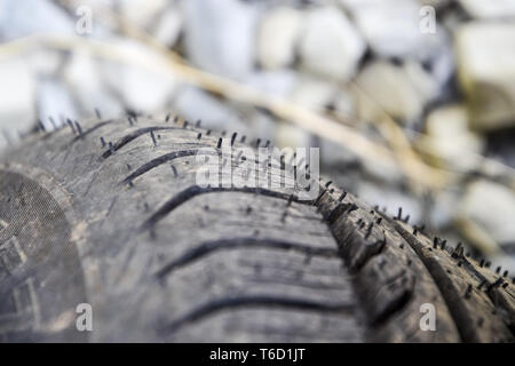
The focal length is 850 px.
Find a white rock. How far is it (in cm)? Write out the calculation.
Location: (393, 92)
Edge pixels: (356, 94), (437, 88)
Span in the image = √((437 − 356)² + (94 − 88)²) = 81 px
Physical span ≈ 5.0 cm
Depth = focal length × physical span / span in the image = 850 × 5.0 / 81 = 52.5 cm
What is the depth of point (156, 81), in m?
0.518
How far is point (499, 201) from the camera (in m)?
0.503
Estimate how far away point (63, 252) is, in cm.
29.1
